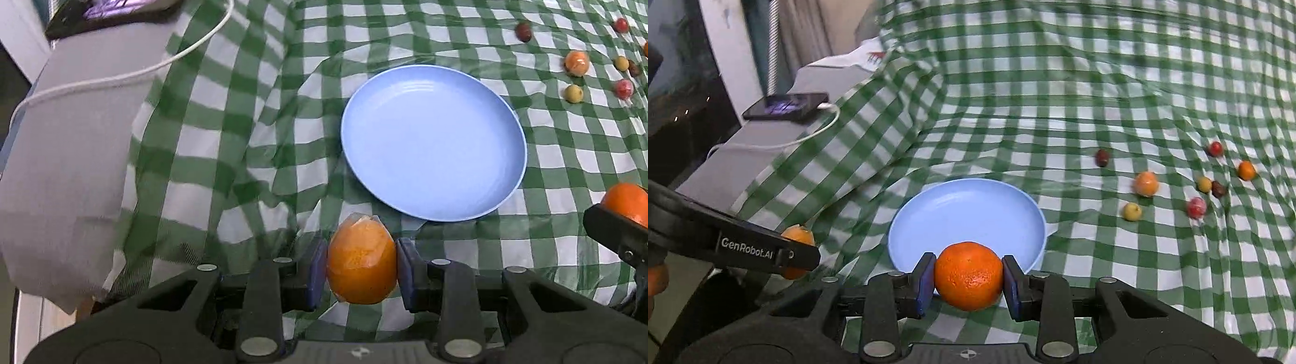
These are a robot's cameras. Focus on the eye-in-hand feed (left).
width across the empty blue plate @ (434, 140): 0.200 metres
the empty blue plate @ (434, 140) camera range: 0.373 metres
